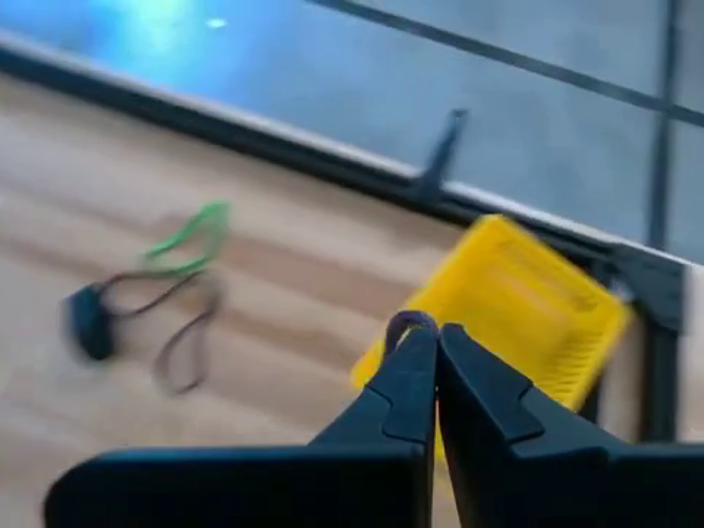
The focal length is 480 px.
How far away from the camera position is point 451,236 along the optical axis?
380 mm

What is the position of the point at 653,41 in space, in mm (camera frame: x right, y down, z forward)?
(1244, -919, 1844)

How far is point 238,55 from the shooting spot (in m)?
1.659

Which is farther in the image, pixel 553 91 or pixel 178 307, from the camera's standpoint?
pixel 553 91

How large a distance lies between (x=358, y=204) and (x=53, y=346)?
236 millimetres

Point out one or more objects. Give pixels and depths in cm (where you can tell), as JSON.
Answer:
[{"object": "yellow basket", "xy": [533, 317], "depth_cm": 34.2}, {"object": "thin dark rubber band", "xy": [408, 319]}]

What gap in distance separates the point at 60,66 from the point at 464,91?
1.456m

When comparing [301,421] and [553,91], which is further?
[553,91]

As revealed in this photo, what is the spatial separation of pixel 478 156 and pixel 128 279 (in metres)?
1.350

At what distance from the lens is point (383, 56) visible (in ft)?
5.567

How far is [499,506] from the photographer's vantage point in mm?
60

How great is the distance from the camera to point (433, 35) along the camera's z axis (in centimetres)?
177.7

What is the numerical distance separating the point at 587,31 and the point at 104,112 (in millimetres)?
2011

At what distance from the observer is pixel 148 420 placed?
316 millimetres

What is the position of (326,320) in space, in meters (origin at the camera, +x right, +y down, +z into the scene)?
(-0.017, 0.041, 0.348)

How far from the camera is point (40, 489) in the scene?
0.297 m

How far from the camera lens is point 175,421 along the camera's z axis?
0.316 metres
